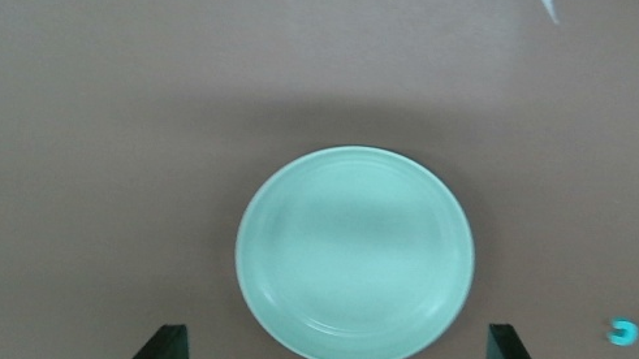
Only counting the approach direction, the green plate at [357, 246] is forward of the fingertip plane by 10.8 inches.
